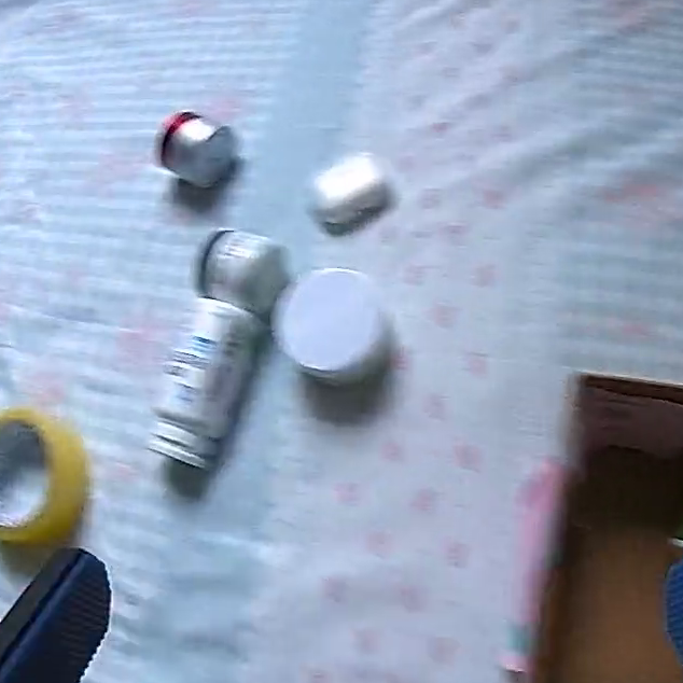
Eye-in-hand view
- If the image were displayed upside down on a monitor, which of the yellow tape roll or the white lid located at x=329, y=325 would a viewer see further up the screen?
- The yellow tape roll
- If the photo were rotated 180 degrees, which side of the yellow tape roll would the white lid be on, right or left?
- Left
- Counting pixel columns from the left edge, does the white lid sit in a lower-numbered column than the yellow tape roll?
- No
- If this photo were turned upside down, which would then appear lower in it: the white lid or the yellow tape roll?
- The white lid
